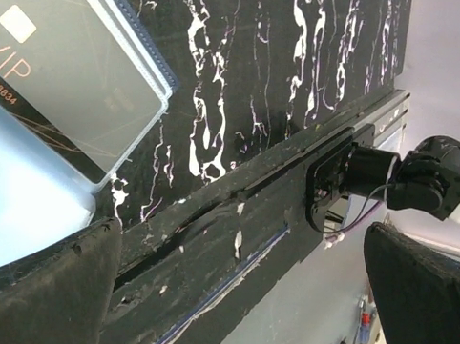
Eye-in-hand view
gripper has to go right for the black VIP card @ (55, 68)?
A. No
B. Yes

A

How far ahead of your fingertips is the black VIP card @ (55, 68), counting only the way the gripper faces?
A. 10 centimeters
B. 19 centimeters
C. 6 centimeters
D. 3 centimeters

C

